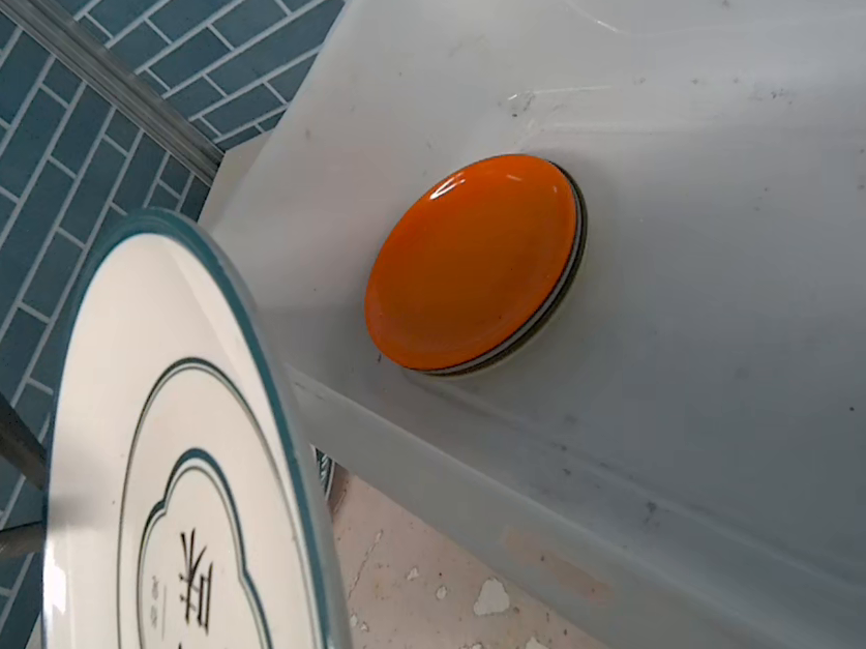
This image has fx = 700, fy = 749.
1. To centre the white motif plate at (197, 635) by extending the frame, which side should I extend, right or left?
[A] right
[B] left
[B]
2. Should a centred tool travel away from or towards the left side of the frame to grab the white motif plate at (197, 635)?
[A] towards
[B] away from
[A]
